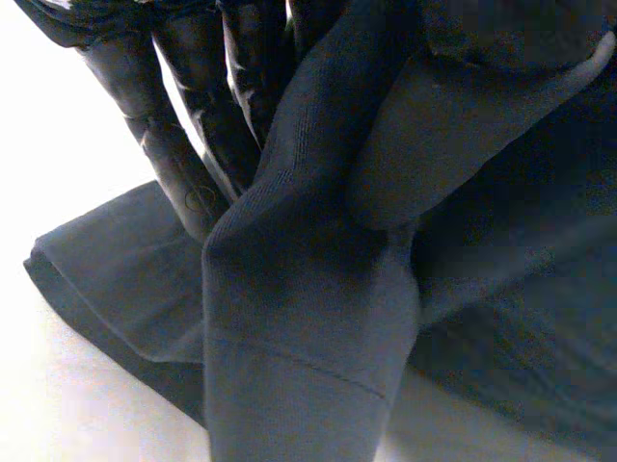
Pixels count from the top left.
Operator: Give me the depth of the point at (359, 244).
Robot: 107 mm.
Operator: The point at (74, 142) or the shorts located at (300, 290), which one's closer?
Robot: The shorts located at (300, 290).
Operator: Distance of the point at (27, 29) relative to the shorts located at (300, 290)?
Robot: 708 mm.
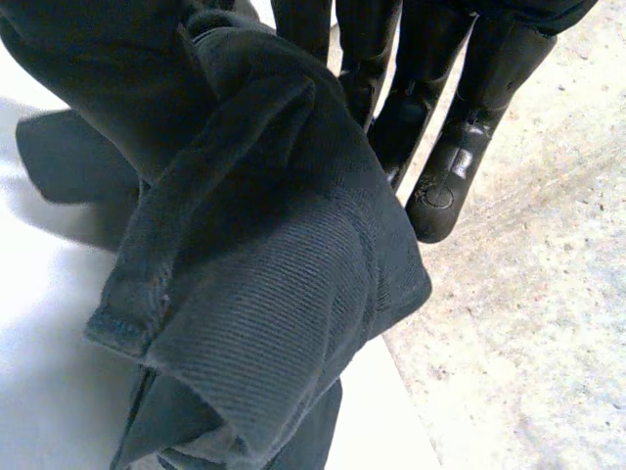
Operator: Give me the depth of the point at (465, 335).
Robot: 672 mm.
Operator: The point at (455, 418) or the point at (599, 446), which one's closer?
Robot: The point at (599, 446).
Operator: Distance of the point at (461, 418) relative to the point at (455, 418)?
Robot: 10 mm.
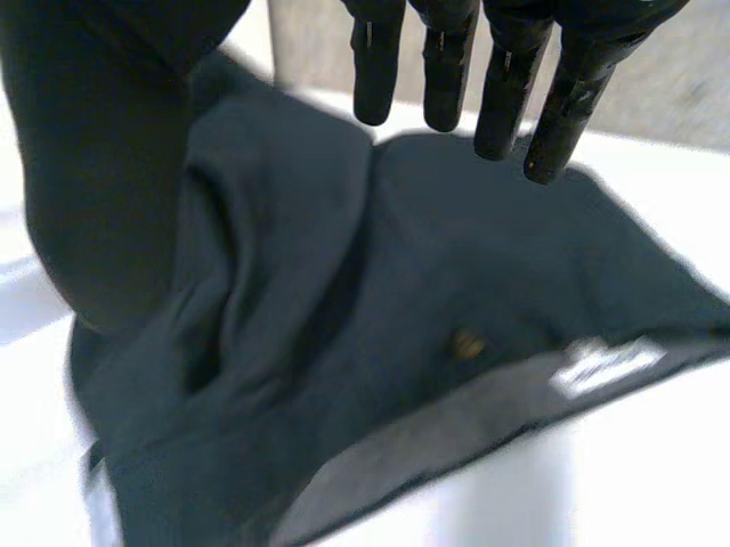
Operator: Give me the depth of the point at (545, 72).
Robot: 699 mm.
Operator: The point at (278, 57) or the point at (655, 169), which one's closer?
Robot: The point at (655, 169).
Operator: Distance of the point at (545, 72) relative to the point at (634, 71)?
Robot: 123 mm.
